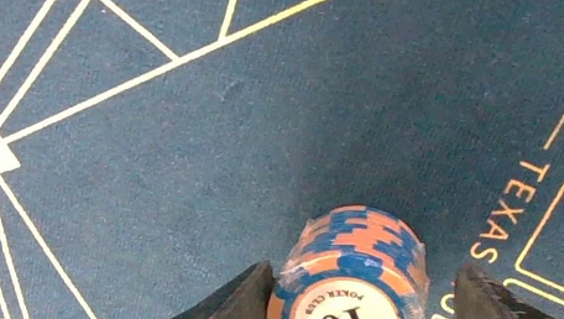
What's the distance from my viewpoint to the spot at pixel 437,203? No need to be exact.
The depth is 15 cm.

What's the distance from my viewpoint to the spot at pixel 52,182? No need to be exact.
The depth is 18 cm.

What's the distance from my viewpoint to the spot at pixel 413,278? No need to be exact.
The depth is 13 cm.

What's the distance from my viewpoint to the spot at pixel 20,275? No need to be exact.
The depth is 19 cm.

